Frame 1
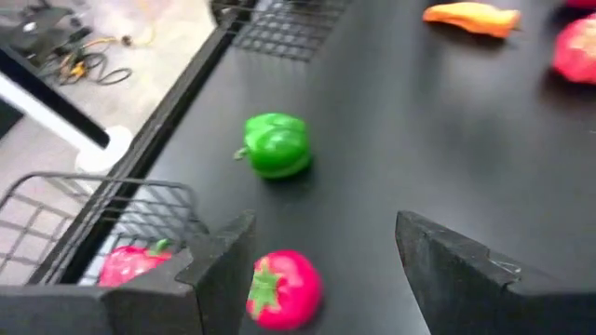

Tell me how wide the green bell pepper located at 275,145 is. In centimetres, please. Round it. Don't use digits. Seven centimetres
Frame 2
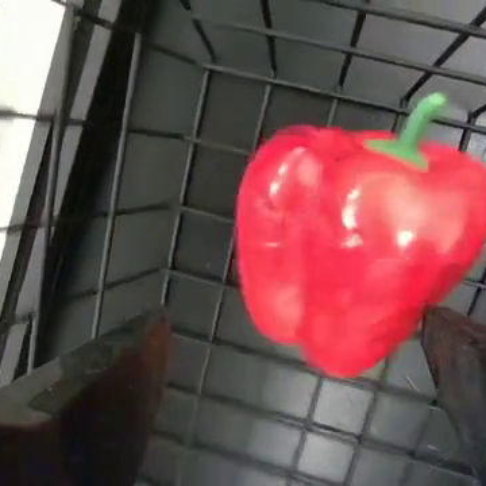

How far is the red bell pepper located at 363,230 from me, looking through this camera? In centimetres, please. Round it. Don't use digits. Ten centimetres
